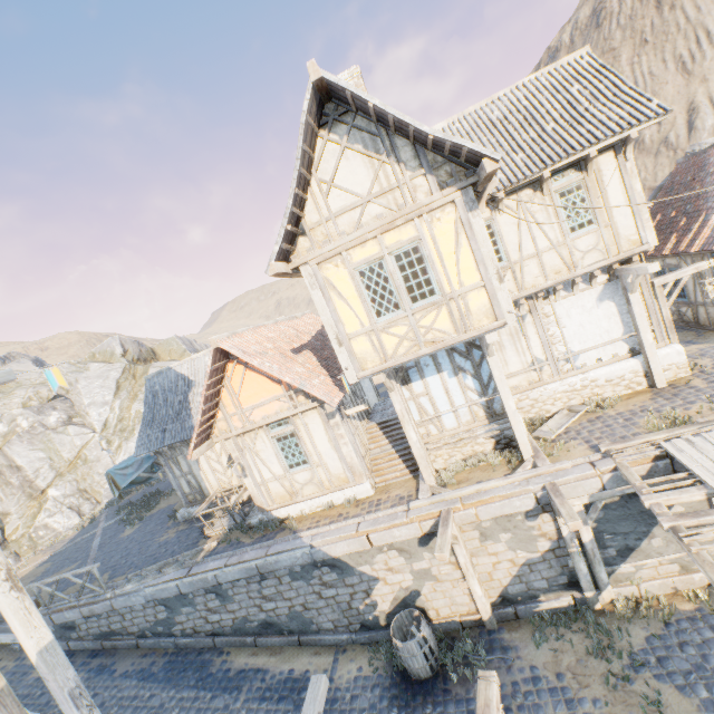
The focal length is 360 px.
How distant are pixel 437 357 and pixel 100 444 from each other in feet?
110

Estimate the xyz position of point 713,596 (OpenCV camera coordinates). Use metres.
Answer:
(7.90, 5.30, 7.91)

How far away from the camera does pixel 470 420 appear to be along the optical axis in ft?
34.7

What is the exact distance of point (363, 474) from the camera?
1134 centimetres

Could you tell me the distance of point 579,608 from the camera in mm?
8703

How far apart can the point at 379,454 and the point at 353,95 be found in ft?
32.8

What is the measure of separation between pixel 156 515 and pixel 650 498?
64.1 feet

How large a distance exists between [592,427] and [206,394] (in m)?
11.0

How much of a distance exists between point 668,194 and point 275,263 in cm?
1693

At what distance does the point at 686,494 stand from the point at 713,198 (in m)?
11.4

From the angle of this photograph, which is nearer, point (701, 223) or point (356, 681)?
point (356, 681)

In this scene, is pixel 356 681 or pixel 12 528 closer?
pixel 356 681

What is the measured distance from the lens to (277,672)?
32.6ft

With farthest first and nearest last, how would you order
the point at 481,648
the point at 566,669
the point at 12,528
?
the point at 12,528 → the point at 481,648 → the point at 566,669

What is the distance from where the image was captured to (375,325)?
8297mm

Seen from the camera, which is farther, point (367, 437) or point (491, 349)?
point (367, 437)

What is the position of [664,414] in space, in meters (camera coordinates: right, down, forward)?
(7.78, 1.45, 9.03)

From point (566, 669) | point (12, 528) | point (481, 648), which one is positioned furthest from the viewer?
point (12, 528)

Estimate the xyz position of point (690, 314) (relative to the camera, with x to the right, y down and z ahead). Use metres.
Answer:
(12.48, -1.61, 13.38)

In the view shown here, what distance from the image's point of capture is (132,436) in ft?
107

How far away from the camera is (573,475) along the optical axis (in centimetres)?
823

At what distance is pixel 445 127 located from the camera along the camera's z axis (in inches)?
460

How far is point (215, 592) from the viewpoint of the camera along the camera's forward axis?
10.8m
